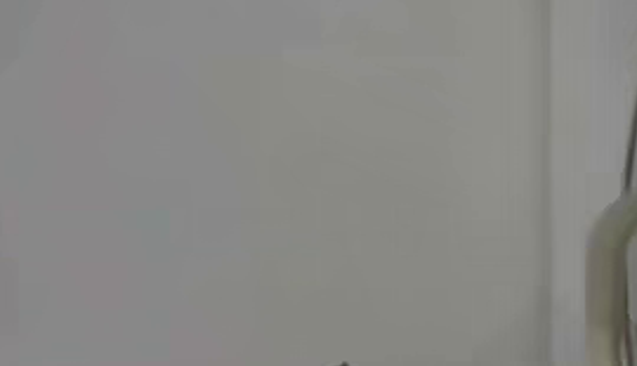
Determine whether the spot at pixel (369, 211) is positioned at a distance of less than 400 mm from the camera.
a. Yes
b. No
b. No
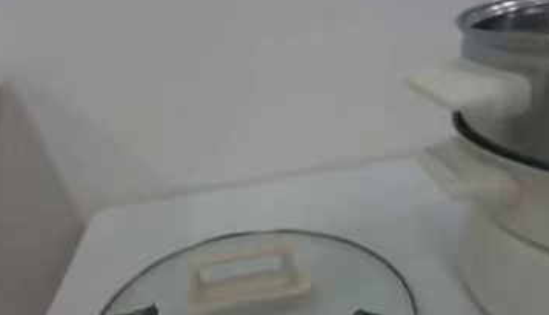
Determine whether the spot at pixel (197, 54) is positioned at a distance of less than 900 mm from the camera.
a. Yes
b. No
a. Yes
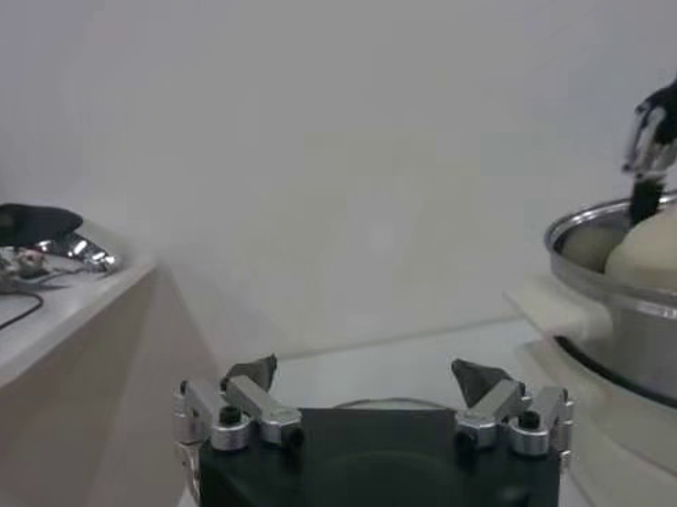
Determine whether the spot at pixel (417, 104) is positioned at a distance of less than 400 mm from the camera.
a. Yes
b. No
b. No
